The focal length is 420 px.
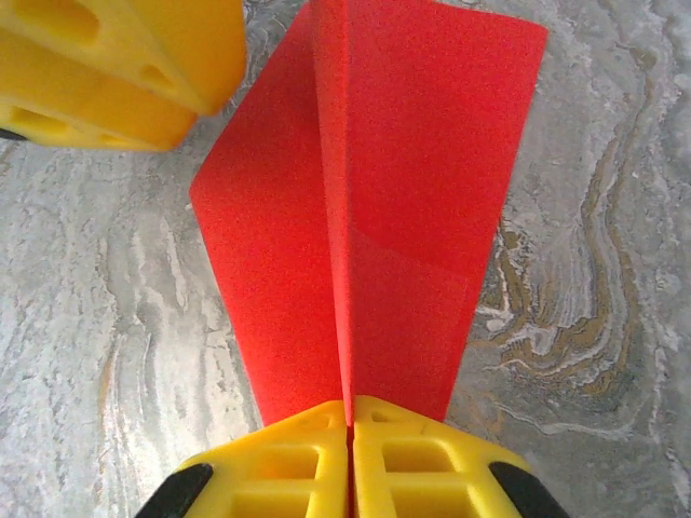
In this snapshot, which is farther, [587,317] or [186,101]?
[587,317]

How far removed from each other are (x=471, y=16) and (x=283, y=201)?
0.10 metres

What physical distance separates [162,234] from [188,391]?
0.169ft

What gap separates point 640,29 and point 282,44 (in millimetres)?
130

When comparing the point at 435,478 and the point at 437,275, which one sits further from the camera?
the point at 437,275

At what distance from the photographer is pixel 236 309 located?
122mm

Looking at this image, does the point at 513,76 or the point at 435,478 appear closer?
the point at 435,478

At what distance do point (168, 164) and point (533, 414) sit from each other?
138mm

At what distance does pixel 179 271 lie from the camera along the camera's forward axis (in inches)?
5.11

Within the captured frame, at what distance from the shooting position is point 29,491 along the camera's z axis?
10.8cm

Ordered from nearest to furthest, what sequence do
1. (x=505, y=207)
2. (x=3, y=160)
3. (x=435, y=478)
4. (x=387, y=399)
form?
(x=435, y=478), (x=387, y=399), (x=505, y=207), (x=3, y=160)

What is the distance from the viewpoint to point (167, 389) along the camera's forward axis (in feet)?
0.38

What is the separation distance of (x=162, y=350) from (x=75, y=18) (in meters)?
0.09

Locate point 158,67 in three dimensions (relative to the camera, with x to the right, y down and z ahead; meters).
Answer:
(-0.030, -0.031, 0.067)

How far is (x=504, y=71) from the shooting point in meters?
0.14

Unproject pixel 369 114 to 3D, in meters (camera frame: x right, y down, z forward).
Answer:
(0.008, -0.048, 0.140)

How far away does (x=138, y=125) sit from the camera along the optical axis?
9.2cm

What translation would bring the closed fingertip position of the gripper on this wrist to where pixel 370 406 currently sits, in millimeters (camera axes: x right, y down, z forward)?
(4, -6, -8)

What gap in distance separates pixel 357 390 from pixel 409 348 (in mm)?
17

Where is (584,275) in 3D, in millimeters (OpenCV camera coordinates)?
(65, 4, 115)

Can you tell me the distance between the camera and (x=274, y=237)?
0.423ft

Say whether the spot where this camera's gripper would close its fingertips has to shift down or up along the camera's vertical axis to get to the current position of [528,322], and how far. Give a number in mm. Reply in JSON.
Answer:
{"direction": "up", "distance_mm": 19}

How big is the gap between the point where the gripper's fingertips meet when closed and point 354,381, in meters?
0.01

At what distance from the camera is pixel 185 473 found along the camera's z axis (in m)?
0.06

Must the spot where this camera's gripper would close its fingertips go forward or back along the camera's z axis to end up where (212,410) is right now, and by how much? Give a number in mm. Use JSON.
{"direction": "forward", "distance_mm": 18}

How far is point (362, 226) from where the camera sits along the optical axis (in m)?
0.12

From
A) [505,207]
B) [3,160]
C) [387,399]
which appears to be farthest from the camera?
[3,160]
